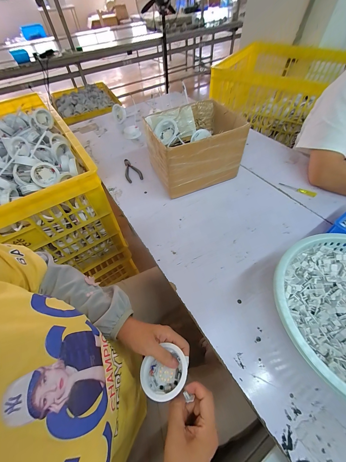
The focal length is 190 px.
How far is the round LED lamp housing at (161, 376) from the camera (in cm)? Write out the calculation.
Edges: (164, 342), (164, 402)
Real span across the line of sight ≈ 9.3 cm
Apparent span = 402 − 342 = 60 px
Depth = focal length × real span ÷ apparent span = 190 × 9.3 ÷ 60 = 29.5 cm
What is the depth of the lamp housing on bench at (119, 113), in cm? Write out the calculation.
Edges: (119, 104), (119, 123)
Real span across the line of sight ≈ 8.4 cm
Apparent span = 123 − 104 = 19 px
Depth = focal length × real span ÷ apparent span = 190 × 8.4 ÷ 19 = 84.0 cm
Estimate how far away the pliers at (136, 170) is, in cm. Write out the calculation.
Edges: (129, 160), (129, 183)
Real span across the line of sight ≈ 7.4 cm
Apparent span = 183 − 160 = 23 px
Depth = focal length × real span ÷ apparent span = 190 × 7.4 ÷ 23 = 61.1 cm
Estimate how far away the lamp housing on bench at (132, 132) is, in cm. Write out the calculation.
Edges: (123, 132), (141, 132)
Real span across the line of sight ≈ 7.1 cm
Apparent span = 141 − 123 = 18 px
Depth = focal length × real span ÷ apparent span = 190 × 7.1 ÷ 18 = 74.9 cm
